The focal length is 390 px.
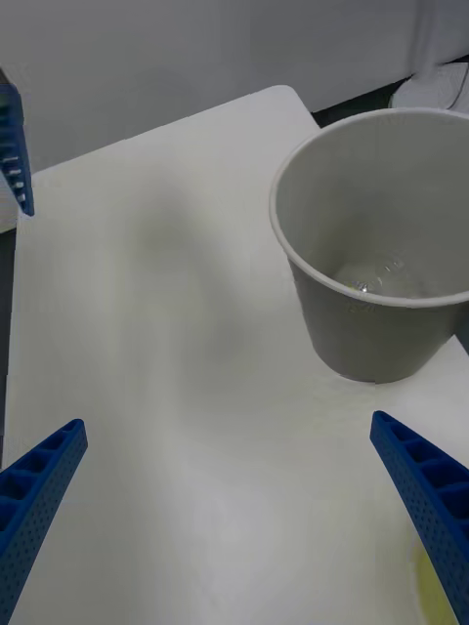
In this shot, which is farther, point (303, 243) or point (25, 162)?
point (303, 243)

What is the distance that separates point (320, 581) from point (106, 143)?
1.77m

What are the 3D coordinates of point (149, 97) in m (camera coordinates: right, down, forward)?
(-0.336, -0.903, 1.570)

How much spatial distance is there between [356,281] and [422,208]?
0.13 metres

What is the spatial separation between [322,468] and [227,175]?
0.52m

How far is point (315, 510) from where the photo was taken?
409 mm

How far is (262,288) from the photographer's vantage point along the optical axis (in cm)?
56.2

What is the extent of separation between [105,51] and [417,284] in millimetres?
1469

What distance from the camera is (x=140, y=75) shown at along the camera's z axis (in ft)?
4.90

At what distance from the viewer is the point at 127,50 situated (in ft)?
4.62

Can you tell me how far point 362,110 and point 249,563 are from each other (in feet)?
6.86

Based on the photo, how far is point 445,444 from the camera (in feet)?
1.36

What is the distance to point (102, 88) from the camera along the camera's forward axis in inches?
58.51

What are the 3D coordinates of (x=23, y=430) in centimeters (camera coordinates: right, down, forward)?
(-28.2, 15.6, 52.0)

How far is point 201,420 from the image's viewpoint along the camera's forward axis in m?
0.48

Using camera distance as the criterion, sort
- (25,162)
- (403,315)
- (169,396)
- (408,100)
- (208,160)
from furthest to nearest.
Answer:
(408,100), (208,160), (169,396), (25,162), (403,315)

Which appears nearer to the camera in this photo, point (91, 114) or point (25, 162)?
point (25, 162)

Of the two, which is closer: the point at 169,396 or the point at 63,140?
the point at 169,396

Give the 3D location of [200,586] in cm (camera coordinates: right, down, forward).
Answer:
(-3.1, 28.1, 39.4)

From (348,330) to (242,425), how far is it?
8.04 inches

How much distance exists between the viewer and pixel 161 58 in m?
1.47

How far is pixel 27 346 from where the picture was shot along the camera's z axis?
1.938 ft

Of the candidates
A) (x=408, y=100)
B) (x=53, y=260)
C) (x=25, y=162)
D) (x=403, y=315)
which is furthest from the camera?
(x=408, y=100)
